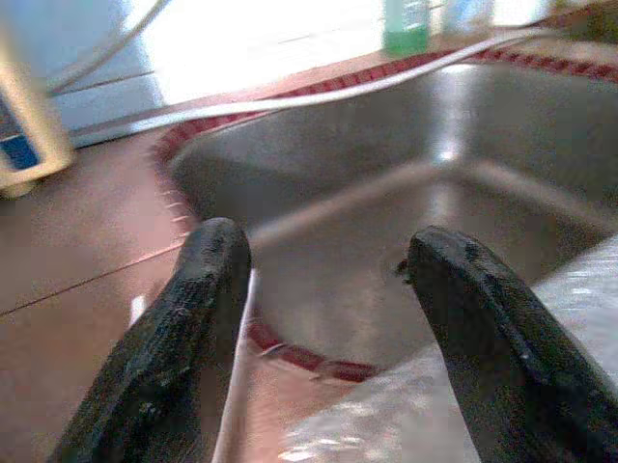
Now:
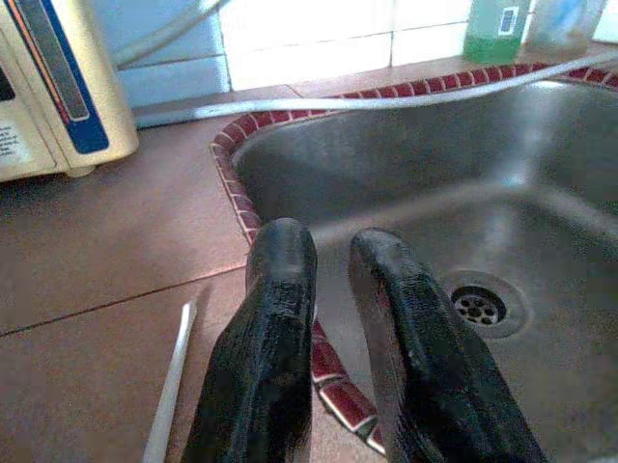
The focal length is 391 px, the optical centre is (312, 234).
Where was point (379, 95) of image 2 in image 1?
[305, 93]
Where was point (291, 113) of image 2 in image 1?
[223, 118]
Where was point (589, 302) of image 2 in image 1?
[520, 256]
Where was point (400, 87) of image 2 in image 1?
[323, 84]
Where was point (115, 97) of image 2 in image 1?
[41, 115]
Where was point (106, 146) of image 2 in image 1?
[38, 162]
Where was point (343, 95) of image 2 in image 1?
[272, 97]
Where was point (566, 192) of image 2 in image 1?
[493, 163]
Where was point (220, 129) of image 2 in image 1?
[155, 140]
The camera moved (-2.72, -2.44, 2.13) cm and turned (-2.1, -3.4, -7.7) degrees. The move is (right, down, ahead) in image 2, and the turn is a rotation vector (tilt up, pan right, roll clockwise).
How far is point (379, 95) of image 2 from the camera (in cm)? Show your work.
Same point in image 1: (305, 93)
Lens distortion: small
With the camera's turn undone = (305, 93) rotated by (2.1, 3.4, 7.7) degrees = (348, 78)
Shift in x = 348 − 379 = -31 px
Pixels from centre = 348 − 312 = 36 px
Depth = (focal length × move right − pixels from centre × move ahead) ÷ shift = (391 × (-2.72) − 36 × 2.13) ÷ (-31) = (-1063.52 − 76.68) ÷ (-31) = -1140.2 ÷ (-31) = 36.8 cm
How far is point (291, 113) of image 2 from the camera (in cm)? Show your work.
Same point in image 1: (223, 118)
Lens distortion: small
With the camera's turn undone = (223, 118) rotated by (2.1, 3.4, 7.7) degrees = (263, 94)
Shift in x = 263 − 291 = -28 px
Pixels from centre = 263 − 312 = -49 px
Depth = (focal length × move right − pixels from centre × move ahead) ÷ shift = (391 × (-2.72) − (-49) × 2.13) ÷ (-28) = (-1063.52 − (-104.37)) ÷ (-28) = -959.15 ÷ (-28) = 34.3 cm
